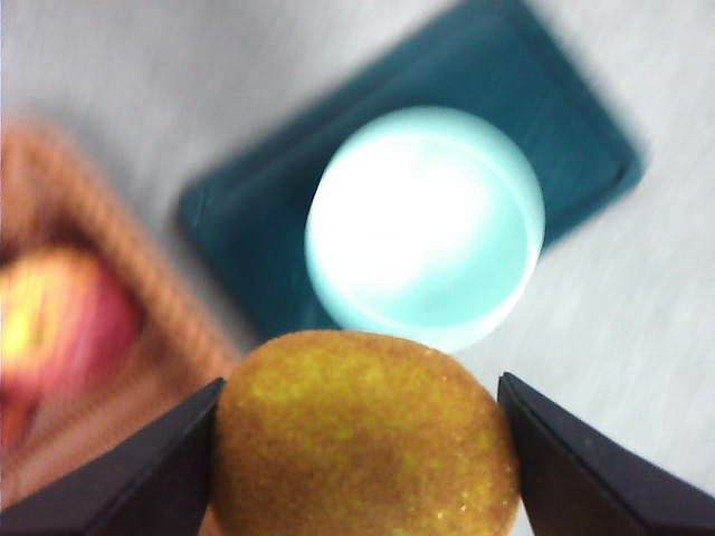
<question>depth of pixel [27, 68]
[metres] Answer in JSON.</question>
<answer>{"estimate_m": 0.309}</answer>
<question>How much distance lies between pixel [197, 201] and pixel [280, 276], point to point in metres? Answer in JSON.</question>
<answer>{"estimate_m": 0.068}</answer>
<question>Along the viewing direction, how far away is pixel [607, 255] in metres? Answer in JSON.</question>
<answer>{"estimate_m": 0.323}</answer>
